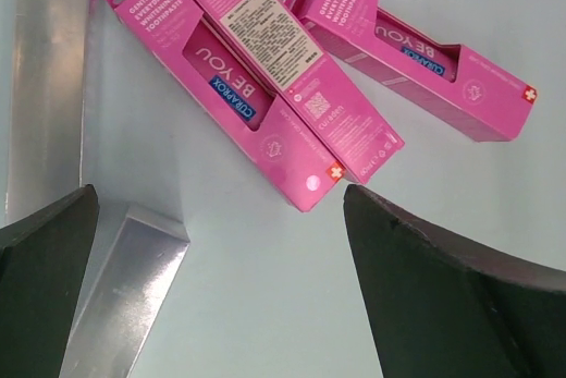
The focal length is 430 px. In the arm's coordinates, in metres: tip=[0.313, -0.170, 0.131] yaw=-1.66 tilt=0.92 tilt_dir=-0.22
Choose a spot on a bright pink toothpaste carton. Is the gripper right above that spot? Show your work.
Bright pink toothpaste carton: at (450, 80)
Going straight down, the gripper lands at: (192, 179)
Offset right in the image ≈ 0.156 m
Offset up in the image ≈ 0.060 m
Image right, in the arm's axes = (cos(yaw), sin(yaw)) = (cos(-1.66), sin(-1.66)) = (-0.089, -0.996)
Image up, in the arm's axes = (-sin(yaw), cos(yaw)) = (0.996, -0.089)
Move = offset right * image right + offset up * image up = 0.156 * (-0.089, -0.996) + 0.060 * (0.996, -0.089) = (0.046, -0.161) m
Goal = tip + move = (0.313, -0.170) + (0.046, -0.161) = (0.359, -0.331) m
Distance to move = sqrt(0.046^2 + (-0.161)^2) = 0.167 m
Lined up (within 0.02 m)? 0.167 >= 0.02, so no
